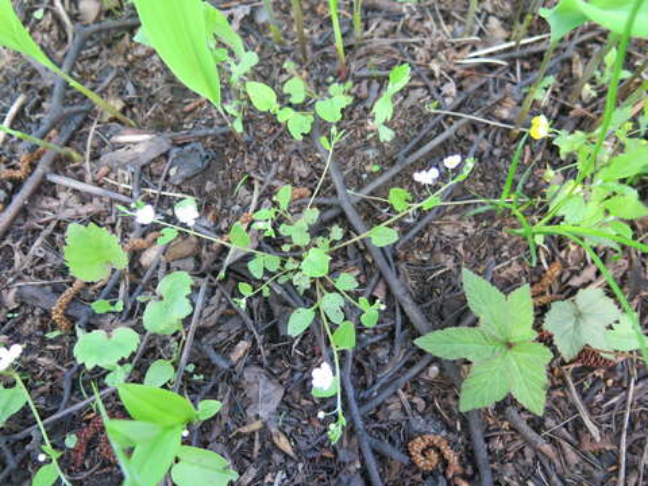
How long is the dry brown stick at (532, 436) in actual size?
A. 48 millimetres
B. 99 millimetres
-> A
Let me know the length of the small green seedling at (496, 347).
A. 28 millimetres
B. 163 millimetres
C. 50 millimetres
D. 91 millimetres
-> D
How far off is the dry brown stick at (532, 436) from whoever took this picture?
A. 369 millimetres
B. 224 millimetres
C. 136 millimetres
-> A
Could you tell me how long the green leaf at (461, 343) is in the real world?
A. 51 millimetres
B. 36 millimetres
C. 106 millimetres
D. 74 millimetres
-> A
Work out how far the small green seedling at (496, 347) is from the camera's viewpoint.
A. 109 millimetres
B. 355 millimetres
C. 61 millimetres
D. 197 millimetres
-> B
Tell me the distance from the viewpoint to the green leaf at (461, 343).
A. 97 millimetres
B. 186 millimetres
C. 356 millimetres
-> C
